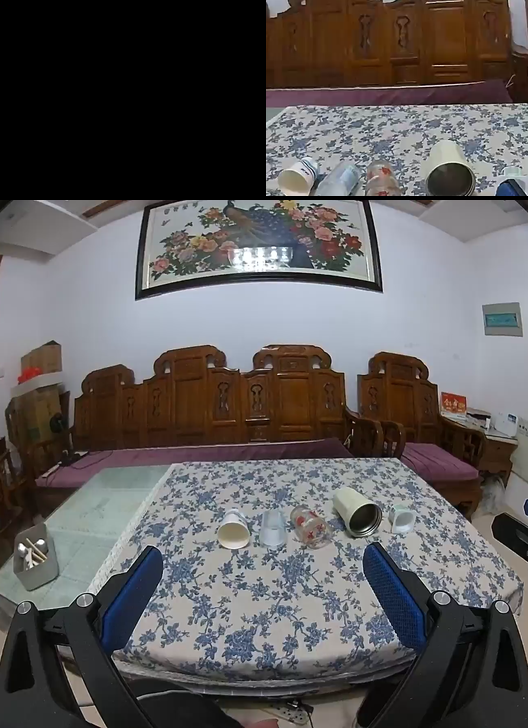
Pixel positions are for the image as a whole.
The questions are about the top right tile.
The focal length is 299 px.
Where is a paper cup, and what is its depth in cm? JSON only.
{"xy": [297, 178], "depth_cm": 55.8}
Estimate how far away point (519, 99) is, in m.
1.165
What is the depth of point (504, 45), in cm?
147.2
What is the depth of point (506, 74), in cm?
148.1
